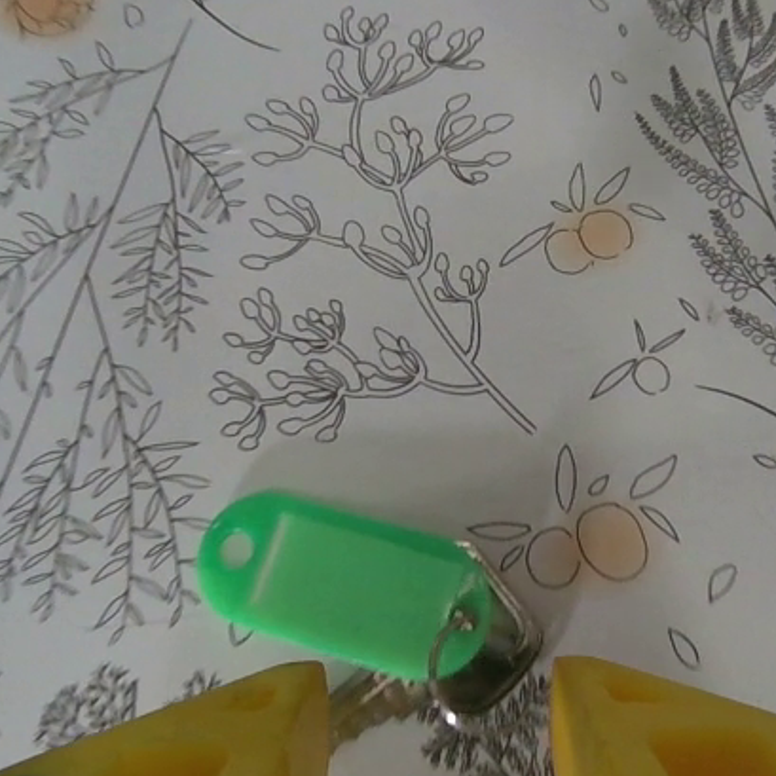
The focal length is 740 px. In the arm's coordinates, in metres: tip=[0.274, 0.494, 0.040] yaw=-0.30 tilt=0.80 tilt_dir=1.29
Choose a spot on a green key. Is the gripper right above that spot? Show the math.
Green key: at (331, 581)
Where the gripper would land: (442, 695)
Offset right in the image: about -0.017 m
Offset up in the image: about 0.017 m
Image right, in the arm's axes = (cos(yaw), sin(yaw)) = (cos(-0.30), sin(-0.30)) = (0.955, -0.296)
Image up, in the arm's axes = (-sin(yaw), cos(yaw)) = (0.296, 0.955)
Move = offset right * image right + offset up * image up = -0.017 * (0.955, -0.296) + 0.017 * (0.296, 0.955) = (-0.011, 0.021) m
Target = tip + move = (0.274, 0.494) + (-0.011, 0.021) = (0.263, 0.515) m
Distance to move = sqrt((-0.011)^2 + 0.021^2) = 0.024 m
Lined up (within 0.02 m)? 0.024 >= 0.02, so no
